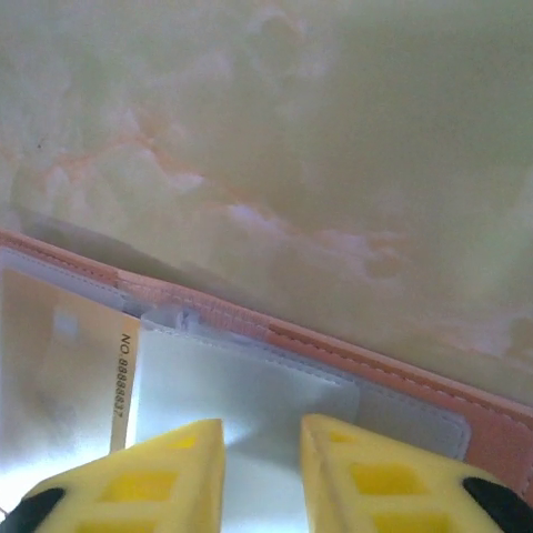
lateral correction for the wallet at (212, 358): Left by 1 centimeter.
